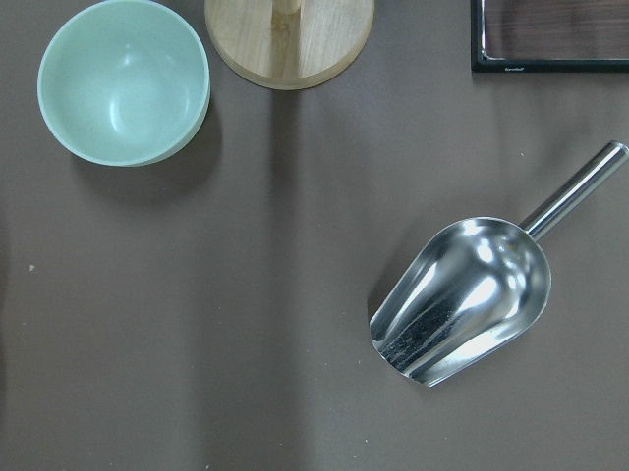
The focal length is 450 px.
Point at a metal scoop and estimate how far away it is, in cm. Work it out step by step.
Location: (463, 299)
Endpoints: (482, 217), (542, 313)
Apparent span = √((542 - 482)² + (313 - 217)²) = 113 px
Physical span ≈ 8.5 cm
Distance from the camera = focal length · physical span / apparent span = 450 · 8.5 / 113 = 33.8 cm
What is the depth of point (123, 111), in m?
0.398
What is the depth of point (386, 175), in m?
0.393
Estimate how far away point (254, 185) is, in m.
0.396
